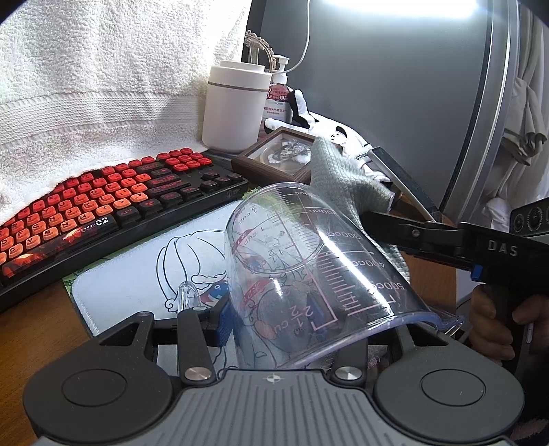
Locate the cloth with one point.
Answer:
[346,181]

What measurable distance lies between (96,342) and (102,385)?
0.071ft

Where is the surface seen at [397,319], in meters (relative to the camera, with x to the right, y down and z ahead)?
(0.039, 0.028, 0.072)

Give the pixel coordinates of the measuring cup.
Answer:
(308,260)

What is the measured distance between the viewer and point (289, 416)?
44 mm

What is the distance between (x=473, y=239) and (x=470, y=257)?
14mm

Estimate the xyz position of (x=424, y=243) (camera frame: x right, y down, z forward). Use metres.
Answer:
(0.114, 0.009, 0.172)

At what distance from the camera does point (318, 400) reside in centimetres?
4.8

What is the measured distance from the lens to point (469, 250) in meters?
0.16

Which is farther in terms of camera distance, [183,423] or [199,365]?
[199,365]

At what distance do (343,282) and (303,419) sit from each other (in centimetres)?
5.5

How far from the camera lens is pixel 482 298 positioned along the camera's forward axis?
0.16 metres

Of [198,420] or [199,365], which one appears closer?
[198,420]

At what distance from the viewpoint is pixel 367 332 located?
2.81 inches

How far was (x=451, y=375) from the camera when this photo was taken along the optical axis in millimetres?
47

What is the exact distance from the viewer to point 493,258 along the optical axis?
14.8 cm

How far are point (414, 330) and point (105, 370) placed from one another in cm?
10.3

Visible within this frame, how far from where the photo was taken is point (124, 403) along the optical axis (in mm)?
42
